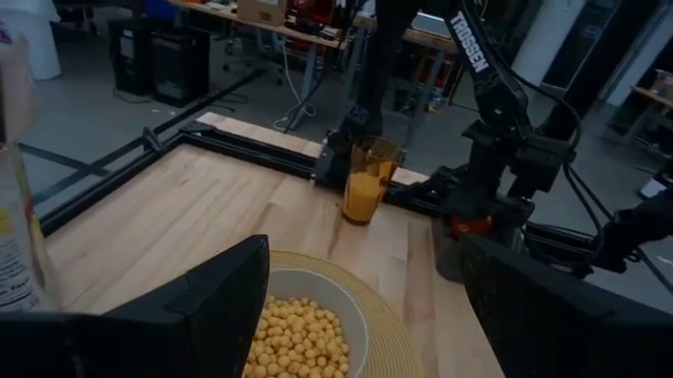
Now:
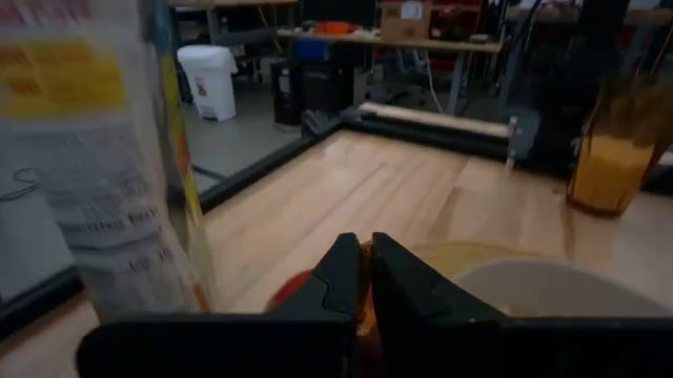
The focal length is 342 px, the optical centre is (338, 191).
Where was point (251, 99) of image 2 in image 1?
[81, 53]
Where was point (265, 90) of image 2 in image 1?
[101, 45]
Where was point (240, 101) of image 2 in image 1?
[65, 55]
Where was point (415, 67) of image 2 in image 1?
[274, 46]
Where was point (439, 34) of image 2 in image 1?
[294, 20]
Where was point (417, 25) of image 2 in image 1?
[273, 10]
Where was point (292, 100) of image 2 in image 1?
[138, 68]
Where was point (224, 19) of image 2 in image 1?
out of view
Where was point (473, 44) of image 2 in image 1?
[323, 38]
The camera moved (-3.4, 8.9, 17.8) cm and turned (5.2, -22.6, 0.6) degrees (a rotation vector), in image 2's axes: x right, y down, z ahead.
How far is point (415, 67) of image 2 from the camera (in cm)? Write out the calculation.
Same point in image 1: (274, 46)
Lens distortion: small
Without the rotation = (274, 46) rotated by (-5.2, 22.6, -0.6) degrees = (409, 81)
Disparity in y = 81 - 67 = 14 px
Pixels from centre = 81 - 191 = -110 px
Depth = (focal length · move down - pixels from centre · move ahead) / disparity = (342 · 8.9 - (-110) · 17.8) / 14 = (3043.8 - (-1958)) / 14 = 5001.8 / 14 = 357.3 cm
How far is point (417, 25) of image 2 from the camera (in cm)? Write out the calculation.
Same point in image 1: (273, 10)
Lens distortion: small
Without the rotation = (273, 10) rotated by (-5.2, 22.6, -0.6) degrees = (408, 48)
Disparity in y = 48 - 25 = 23 px
Pixels from centre = 48 - 191 = -143 px
Depth = (focal length · move down - pixels from centre · move ahead) / disparity = (342 · 8.9 - (-143) · 17.8) / 23 = (3043.8 - (-2545.4)) / 23 = 5589.2 / 23 = 243.0 cm
